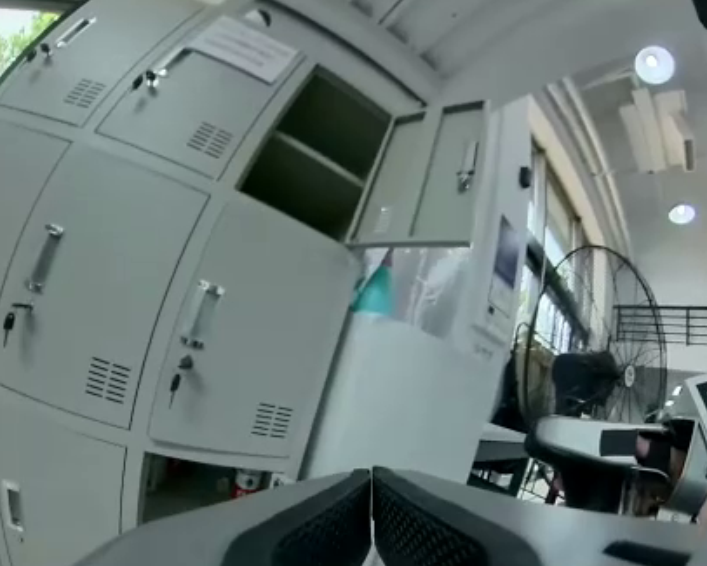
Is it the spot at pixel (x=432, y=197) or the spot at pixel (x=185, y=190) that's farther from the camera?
The spot at pixel (x=432, y=197)
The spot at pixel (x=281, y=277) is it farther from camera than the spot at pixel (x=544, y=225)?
No
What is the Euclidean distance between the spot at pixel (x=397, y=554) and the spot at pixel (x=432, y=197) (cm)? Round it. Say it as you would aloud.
Fifty-three centimetres
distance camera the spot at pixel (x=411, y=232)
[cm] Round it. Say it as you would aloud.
Forty-nine centimetres
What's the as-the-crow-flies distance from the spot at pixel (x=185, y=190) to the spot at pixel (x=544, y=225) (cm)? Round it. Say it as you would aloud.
Three hundred sixty-four centimetres
